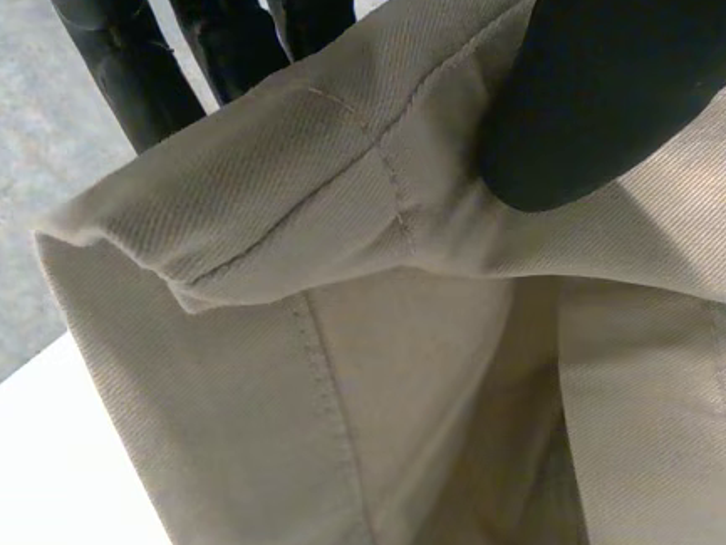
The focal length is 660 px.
camera depth of the surface at 15,116 ... 24.1 inches
camera depth of the surface at 7,69 ... 23.7 inches
camera depth of the surface at 27,403 ... 22.7 inches
camera depth of the surface at 54,322 ... 26.3 inches
